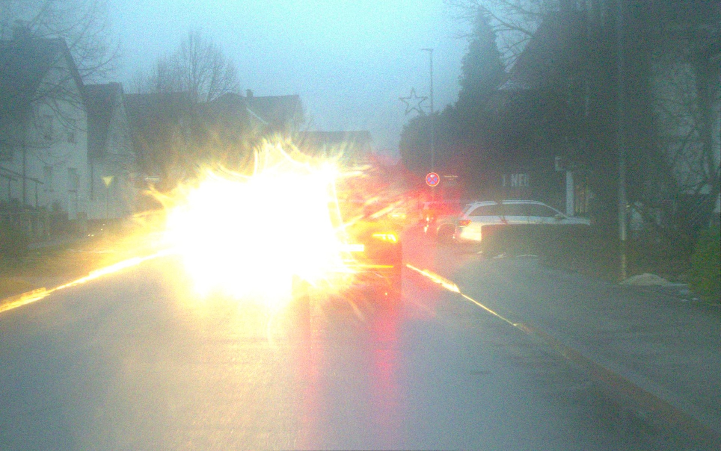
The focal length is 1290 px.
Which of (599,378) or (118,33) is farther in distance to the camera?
(118,33)

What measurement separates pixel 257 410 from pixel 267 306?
34.4ft

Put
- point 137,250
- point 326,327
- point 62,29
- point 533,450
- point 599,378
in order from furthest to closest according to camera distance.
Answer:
point 137,250 → point 62,29 → point 326,327 → point 599,378 → point 533,450

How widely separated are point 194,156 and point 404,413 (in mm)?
56271

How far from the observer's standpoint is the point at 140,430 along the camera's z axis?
8786 mm

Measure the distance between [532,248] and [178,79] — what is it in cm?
3717

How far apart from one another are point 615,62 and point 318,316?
7.76 metres

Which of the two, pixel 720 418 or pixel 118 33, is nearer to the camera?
pixel 720 418

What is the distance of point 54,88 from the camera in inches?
1258

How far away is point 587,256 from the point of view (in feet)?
84.4

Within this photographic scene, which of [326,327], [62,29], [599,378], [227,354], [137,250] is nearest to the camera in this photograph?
[599,378]

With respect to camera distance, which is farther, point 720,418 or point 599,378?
point 599,378

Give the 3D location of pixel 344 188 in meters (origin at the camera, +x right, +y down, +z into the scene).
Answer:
(-0.22, -0.50, 20.08)

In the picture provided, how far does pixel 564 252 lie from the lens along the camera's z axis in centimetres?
2812

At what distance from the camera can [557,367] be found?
12895 mm

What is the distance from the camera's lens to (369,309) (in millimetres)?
19928

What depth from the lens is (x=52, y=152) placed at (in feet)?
226

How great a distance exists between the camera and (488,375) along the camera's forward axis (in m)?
11.6

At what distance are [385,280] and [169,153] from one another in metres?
46.2

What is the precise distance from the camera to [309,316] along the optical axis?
20.0 meters

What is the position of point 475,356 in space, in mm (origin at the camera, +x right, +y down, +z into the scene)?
(1196, 1375, 13102)

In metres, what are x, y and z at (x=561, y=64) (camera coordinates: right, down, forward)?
(3.71, -2.84, 23.52)

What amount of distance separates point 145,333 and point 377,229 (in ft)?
18.8
